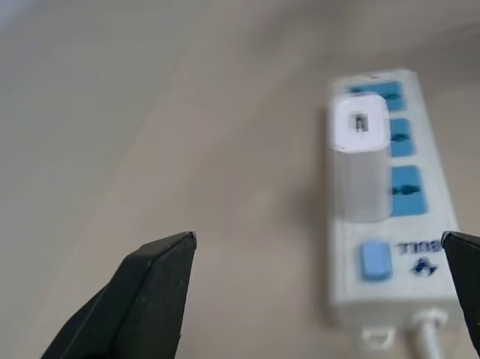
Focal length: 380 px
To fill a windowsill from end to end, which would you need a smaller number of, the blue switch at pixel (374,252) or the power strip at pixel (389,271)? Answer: The power strip
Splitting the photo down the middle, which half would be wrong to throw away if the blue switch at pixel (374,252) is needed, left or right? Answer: Right
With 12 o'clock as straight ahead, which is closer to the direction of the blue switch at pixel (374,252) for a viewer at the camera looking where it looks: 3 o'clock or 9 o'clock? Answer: 3 o'clock
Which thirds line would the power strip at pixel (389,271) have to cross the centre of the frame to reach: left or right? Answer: Left
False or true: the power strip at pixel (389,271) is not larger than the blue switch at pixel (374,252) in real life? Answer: False
